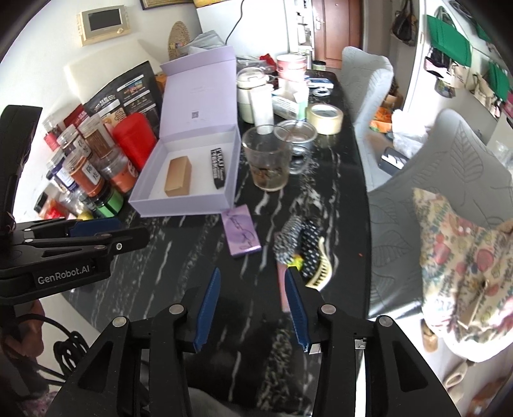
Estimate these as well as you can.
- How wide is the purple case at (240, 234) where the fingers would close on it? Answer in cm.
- 5.2 cm
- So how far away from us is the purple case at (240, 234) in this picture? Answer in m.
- 0.334 m
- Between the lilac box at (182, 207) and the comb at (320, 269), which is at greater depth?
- the lilac box
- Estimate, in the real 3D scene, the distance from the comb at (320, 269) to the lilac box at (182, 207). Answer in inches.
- 10.9 in
